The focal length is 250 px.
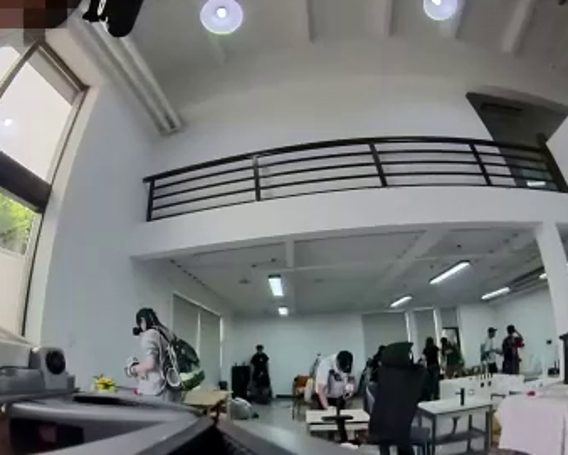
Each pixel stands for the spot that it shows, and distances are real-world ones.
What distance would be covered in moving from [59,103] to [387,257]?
196.06 inches

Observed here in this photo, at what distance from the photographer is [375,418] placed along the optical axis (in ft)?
4.595

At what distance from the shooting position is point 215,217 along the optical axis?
280.7cm

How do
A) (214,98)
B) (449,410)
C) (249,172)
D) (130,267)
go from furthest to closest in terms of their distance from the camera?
1. (214,98)
2. (249,172)
3. (130,267)
4. (449,410)

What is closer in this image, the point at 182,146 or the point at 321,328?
the point at 182,146

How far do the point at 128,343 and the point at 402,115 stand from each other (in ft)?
15.225

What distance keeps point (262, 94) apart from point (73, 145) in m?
2.728

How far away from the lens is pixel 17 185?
4.952ft

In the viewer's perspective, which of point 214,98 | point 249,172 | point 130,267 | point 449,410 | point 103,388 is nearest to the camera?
point 103,388

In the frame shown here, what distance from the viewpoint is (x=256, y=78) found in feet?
12.749

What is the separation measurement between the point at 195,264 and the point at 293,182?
1.983m

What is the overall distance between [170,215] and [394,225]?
2608mm

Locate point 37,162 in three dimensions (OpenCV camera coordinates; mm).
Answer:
(-2376, -855, 1885)

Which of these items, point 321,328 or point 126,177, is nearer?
point 126,177

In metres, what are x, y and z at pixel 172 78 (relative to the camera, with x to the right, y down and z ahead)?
(-1.621, -2.485, 3.734)

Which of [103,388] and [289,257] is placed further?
[289,257]

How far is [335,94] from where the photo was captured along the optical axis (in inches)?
148.36

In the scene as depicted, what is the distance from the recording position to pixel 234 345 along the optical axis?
18.949ft

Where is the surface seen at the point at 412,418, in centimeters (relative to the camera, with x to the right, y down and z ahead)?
(79.7, 100.7, 114.6)

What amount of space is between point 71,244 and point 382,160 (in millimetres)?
3540

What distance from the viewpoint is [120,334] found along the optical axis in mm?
2194

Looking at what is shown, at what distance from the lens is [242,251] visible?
350.2 centimetres

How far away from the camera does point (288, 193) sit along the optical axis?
312.9 cm
